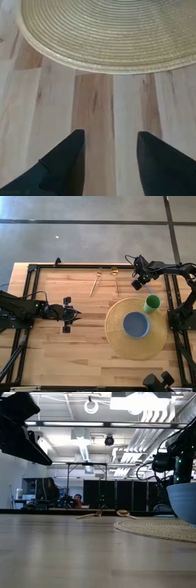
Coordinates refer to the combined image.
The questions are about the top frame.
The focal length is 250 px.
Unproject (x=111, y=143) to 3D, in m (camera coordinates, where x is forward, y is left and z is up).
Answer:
(0.237, -0.013, -0.043)

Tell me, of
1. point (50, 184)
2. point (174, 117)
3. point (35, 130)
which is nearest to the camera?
point (50, 184)

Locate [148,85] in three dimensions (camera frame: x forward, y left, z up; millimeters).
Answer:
(265, -52, 13)

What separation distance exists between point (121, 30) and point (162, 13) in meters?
0.057

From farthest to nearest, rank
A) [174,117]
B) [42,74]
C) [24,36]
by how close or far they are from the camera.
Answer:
[24,36], [42,74], [174,117]

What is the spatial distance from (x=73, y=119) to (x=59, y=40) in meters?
0.121

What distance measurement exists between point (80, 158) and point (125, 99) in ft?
0.600

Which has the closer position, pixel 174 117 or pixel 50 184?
pixel 50 184

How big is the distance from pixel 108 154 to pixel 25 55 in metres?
0.179

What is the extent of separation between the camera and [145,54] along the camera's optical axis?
0.287m

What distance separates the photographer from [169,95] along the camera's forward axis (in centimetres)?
25.4

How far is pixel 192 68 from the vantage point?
266 millimetres

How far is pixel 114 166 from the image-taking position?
22.4cm

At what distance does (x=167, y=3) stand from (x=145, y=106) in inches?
6.16

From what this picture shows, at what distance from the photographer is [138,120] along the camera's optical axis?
0.804 ft

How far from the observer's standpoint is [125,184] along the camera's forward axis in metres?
0.214

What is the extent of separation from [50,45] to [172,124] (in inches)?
7.27

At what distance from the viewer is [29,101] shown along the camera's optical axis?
0.285 meters

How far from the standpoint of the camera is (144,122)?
24.3cm

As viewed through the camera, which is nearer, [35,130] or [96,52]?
[35,130]

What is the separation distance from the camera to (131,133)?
239mm

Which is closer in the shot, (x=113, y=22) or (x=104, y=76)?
(x=104, y=76)

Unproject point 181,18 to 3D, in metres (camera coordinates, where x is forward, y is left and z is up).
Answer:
(0.308, -0.101, 0.097)
